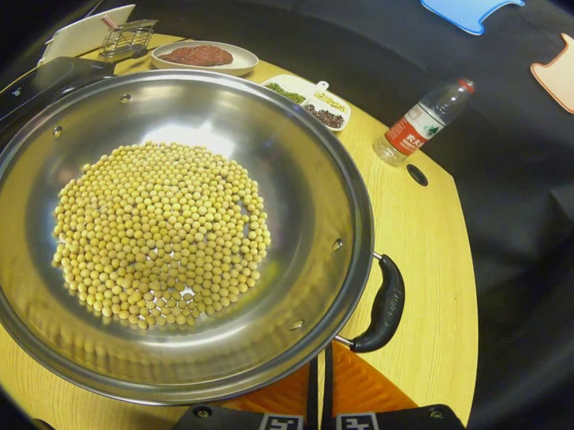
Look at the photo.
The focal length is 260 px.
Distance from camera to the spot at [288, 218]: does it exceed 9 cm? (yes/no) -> Yes
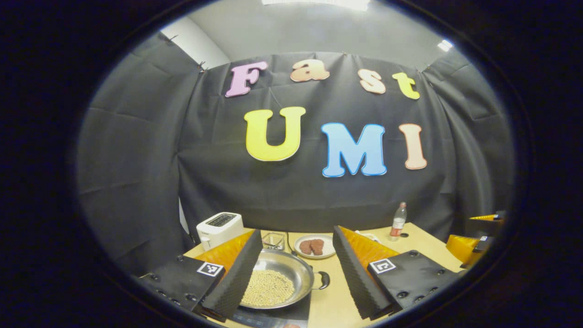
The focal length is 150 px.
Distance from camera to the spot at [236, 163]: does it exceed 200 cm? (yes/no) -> No
